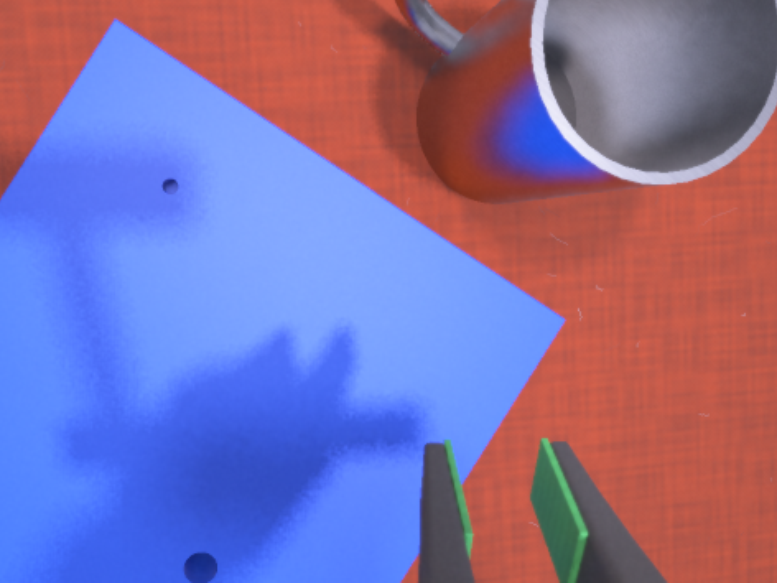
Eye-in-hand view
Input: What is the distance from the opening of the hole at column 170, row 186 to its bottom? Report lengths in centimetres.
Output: Approx. 0.8 centimetres.
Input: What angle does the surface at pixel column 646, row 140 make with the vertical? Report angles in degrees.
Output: Approx. 0 deg.
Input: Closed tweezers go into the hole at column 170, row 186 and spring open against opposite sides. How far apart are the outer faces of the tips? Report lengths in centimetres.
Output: Approx. 0.6 centimetres.
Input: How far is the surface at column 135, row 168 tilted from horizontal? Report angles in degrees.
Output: Approx. 0 deg.
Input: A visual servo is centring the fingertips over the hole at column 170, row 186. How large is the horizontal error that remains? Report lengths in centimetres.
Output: Approx. 9.6 centimetres.
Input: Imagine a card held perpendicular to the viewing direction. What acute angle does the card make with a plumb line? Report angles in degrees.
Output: Approx. 77 deg.
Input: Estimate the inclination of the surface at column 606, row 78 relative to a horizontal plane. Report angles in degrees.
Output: Approx. 90 deg.
